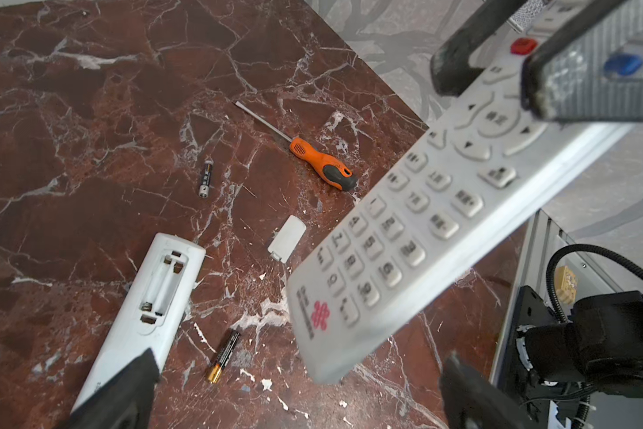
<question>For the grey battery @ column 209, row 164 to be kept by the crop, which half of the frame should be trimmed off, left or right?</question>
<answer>Right</answer>
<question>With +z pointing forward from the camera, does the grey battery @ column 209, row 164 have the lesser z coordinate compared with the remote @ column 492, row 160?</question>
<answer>No</answer>
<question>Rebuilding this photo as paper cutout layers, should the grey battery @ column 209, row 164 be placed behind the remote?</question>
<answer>Yes</answer>
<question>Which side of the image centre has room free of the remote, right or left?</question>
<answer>Left</answer>
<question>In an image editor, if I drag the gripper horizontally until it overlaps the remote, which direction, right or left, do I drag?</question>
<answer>Right</answer>
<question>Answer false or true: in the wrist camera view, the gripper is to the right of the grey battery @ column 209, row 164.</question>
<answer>True</answer>
